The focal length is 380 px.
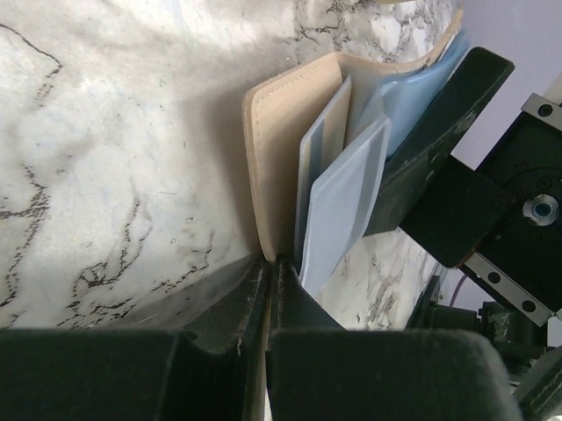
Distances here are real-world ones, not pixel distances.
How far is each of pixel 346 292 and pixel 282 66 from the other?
14.9 cm

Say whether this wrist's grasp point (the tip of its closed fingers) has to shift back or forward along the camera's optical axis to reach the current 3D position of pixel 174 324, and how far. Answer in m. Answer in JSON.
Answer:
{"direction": "back", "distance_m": 0.034}

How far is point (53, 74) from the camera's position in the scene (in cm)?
7.9

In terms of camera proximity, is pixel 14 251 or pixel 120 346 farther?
pixel 14 251

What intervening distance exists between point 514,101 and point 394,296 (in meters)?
0.477

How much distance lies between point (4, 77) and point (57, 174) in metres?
0.020

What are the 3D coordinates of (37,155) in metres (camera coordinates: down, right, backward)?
(-0.011, -0.050, -0.078)

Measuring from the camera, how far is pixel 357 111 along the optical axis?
0.141 metres

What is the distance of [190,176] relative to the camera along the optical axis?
11.6 centimetres

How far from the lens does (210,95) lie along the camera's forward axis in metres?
0.121

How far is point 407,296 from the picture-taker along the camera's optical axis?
1.368 feet

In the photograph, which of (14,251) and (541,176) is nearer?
(14,251)

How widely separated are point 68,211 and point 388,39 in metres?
0.265

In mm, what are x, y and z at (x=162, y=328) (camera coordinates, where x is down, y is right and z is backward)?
(34, -34, -111)

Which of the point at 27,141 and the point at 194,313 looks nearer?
the point at 27,141

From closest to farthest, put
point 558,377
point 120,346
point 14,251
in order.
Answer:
point 120,346 < point 14,251 < point 558,377

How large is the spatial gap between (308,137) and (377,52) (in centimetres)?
17.9

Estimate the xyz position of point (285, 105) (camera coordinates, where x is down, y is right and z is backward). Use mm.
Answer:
(-32, 2, -118)

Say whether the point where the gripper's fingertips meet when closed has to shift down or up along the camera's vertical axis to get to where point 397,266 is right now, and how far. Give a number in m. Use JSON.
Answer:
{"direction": "down", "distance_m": 0.033}

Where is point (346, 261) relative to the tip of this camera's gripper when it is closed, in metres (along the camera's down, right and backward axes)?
(0.012, 0.045, -0.091)

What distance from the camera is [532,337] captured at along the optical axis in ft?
1.334

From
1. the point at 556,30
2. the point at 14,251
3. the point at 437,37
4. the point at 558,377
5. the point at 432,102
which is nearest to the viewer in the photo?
the point at 14,251

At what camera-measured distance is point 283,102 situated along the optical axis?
11.7 cm

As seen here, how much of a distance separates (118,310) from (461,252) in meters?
0.170

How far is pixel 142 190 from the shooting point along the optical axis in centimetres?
10.1

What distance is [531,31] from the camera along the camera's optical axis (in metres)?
0.603

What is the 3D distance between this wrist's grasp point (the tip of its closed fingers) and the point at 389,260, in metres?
0.214
